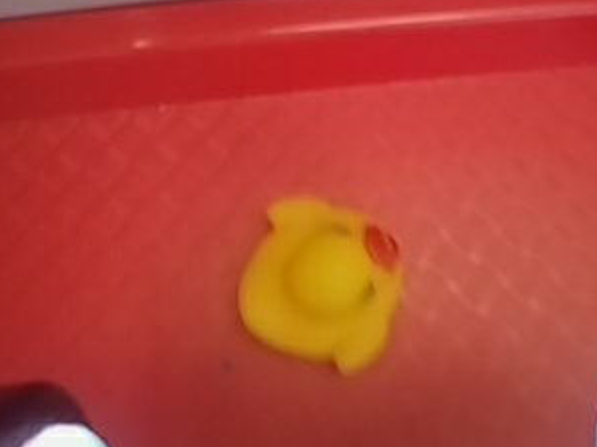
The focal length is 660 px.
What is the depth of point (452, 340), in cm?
15.3
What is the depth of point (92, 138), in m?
0.161
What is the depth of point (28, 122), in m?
0.161
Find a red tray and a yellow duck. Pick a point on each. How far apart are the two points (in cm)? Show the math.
Red tray: pixel (592, 150), depth ≈ 16.5 cm
Yellow duck: pixel (322, 284), depth ≈ 14.7 cm
Offset in the image plane ≈ 7.3 cm
Depth offset = 16.5 − 14.7 = 1.8 cm
Total distance = √(offset in the image plane² + depth offset²) = √(7.3² + 1.8²) = 7.5 cm
